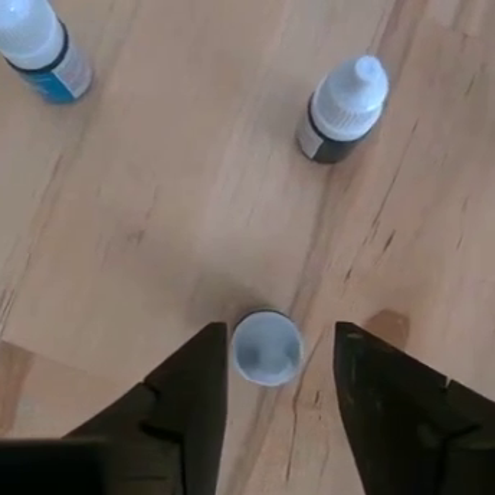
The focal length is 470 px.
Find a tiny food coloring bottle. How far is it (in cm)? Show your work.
Position in the image: (266, 350)
Edges: (267, 311), (267, 386)
Apparent size = 386 - 311 = 75 px
Actual size: about 1.7 cm
Distance = focal length * actual size / apparent size = 470 * 1.7 / 75 = 10.7 cm
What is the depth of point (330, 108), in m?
0.113
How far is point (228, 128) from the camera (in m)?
0.148
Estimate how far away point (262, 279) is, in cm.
14.6
